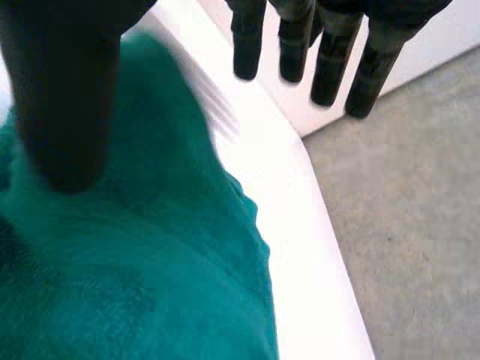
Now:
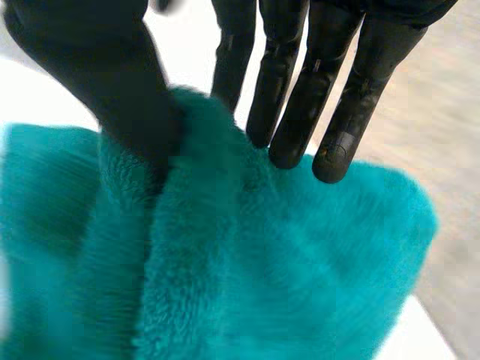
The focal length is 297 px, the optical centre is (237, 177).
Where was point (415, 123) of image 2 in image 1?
[444, 216]
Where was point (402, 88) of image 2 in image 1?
[438, 174]
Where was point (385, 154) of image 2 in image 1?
[401, 239]
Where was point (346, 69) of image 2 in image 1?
[382, 136]
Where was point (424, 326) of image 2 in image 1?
out of view
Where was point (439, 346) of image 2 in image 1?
out of view
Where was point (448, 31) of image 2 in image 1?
out of view
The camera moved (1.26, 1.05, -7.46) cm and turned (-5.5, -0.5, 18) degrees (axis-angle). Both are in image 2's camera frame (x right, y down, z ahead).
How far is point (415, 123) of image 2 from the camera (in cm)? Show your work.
In image 1: (444, 216)
Lens distortion: small
Without the rotation = (444, 216) rotated by (5.5, 0.5, -18) degrees = (446, 121)
Parallax in x = 446 − 415 = 31 px
Pixels from centre = 446 − 237 = 209 px
Depth = (focal length × move right − pixels from centre × move ahead) ÷ parallax = (297 × 1.26 − 209 × (-7.46)) ÷ 31 = (374.22 − (-1559.14)) ÷ 31 = 1933.36 ÷ 31 = 62.4 cm
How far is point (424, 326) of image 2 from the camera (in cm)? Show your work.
In image 1: out of view, so can't triangulate
Depth ≈ 48.6 cm
